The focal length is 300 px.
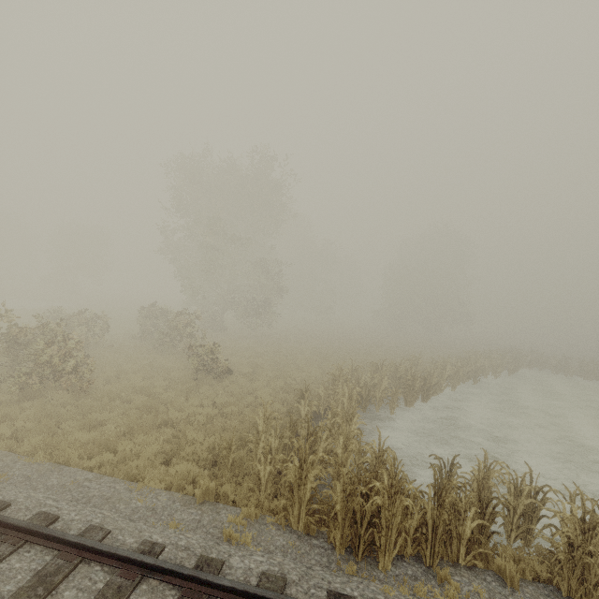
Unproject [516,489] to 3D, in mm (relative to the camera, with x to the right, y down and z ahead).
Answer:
(4996, 4392, 6906)

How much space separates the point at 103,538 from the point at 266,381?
10.2 meters

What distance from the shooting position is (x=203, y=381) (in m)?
14.2

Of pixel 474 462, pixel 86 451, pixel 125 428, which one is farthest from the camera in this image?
pixel 474 462

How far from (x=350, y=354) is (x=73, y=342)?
19.1 m

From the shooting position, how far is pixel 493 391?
67.8 ft

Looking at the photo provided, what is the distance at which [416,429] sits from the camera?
507 inches

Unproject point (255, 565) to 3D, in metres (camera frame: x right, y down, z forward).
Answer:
(-0.70, 4.30, 4.84)

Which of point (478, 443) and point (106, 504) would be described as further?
point (478, 443)

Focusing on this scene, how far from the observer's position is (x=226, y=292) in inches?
1200

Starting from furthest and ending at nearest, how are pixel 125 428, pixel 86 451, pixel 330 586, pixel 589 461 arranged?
pixel 589 461 → pixel 125 428 → pixel 86 451 → pixel 330 586

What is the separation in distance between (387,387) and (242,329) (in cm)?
1987

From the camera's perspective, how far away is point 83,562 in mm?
4586

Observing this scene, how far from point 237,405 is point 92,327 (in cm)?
1142

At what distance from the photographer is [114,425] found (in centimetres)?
946

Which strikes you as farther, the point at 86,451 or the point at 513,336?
the point at 513,336

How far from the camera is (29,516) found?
530 centimetres

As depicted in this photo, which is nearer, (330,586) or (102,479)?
(330,586)

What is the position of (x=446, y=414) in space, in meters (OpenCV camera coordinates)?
(7.46, 5.80, 15.15)

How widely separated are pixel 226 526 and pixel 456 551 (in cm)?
438

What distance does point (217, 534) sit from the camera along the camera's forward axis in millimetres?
5531

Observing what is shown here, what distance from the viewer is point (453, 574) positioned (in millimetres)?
5285
